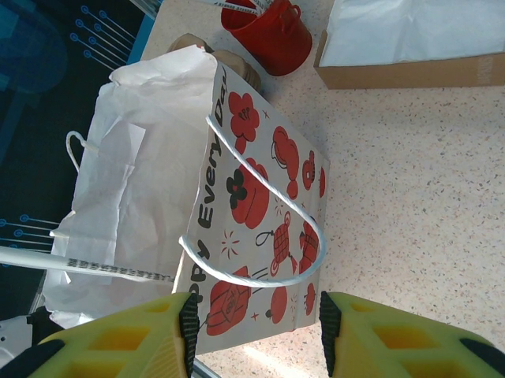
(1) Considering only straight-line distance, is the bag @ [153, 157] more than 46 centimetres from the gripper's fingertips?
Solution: no
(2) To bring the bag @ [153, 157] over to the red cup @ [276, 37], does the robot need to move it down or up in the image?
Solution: up
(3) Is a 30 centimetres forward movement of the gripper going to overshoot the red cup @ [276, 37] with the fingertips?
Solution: no
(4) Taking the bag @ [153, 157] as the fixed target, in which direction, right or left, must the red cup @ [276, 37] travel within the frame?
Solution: left
